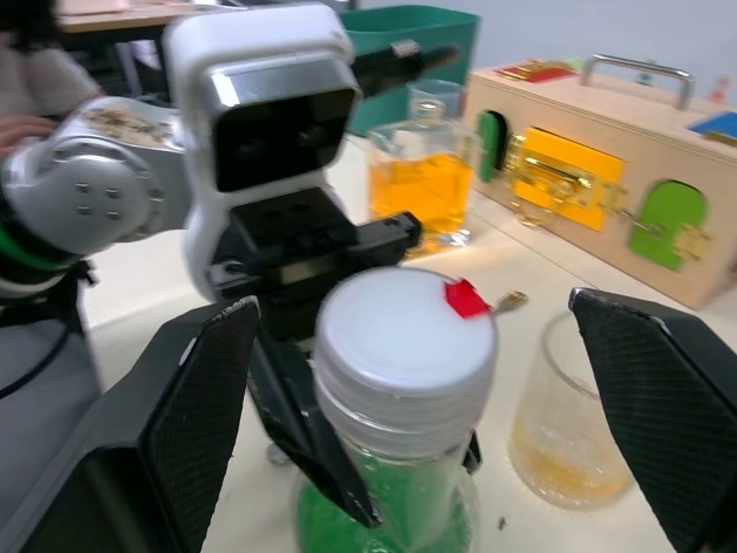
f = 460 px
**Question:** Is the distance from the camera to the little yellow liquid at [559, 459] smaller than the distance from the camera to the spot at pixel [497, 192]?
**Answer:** Yes.

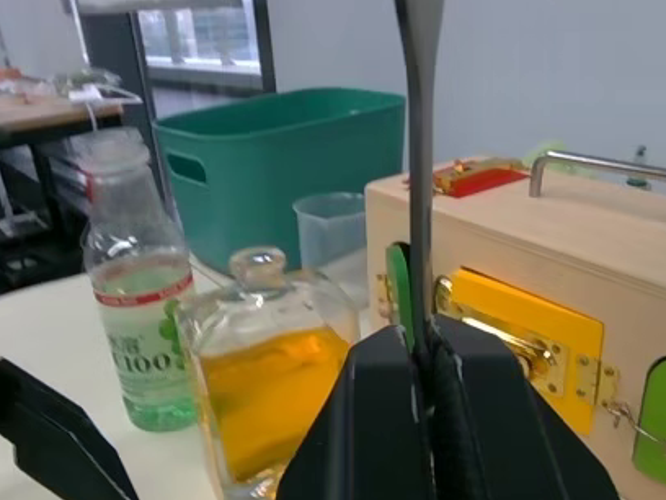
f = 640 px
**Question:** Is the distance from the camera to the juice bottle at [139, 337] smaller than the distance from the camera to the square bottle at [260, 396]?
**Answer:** No.

